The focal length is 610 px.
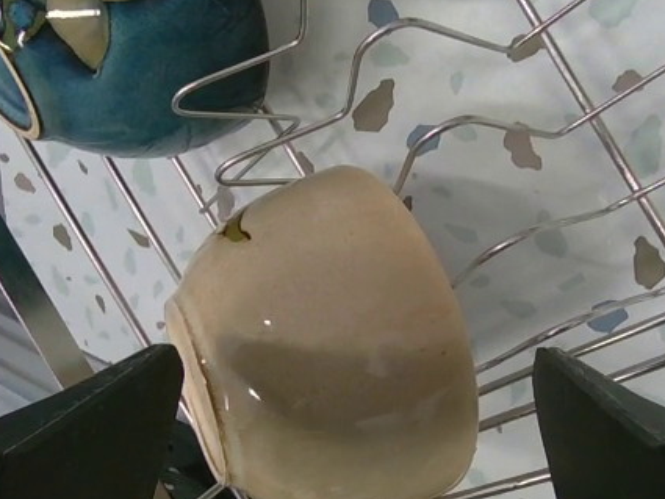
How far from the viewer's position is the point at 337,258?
0.534 ft

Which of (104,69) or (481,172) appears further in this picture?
(481,172)

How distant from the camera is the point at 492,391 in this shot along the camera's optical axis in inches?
10.23

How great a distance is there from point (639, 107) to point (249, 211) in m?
0.14

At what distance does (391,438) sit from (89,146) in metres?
0.14

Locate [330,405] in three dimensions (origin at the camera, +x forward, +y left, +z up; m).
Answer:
(0.157, 0.000, -0.040)

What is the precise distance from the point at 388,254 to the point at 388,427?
4.6cm

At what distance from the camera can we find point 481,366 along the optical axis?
10.19 inches

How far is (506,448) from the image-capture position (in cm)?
26.4

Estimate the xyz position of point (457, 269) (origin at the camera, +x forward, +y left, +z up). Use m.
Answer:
(0.254, -0.053, -0.009)

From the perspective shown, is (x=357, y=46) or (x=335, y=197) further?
(x=357, y=46)

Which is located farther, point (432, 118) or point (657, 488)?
point (432, 118)

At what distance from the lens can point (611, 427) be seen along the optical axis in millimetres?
95

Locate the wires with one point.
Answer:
[614,102]

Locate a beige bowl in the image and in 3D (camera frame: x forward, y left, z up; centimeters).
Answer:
[316,305], at (16.0, 0.4, -1.5)

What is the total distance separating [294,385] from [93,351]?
11.96 inches

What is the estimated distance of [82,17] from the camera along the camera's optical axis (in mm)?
175

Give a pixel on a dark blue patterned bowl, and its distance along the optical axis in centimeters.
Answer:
[97,24], 17.6 centimeters

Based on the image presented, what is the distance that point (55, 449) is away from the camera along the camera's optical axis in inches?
3.78

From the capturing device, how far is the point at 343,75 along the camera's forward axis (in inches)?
10.22
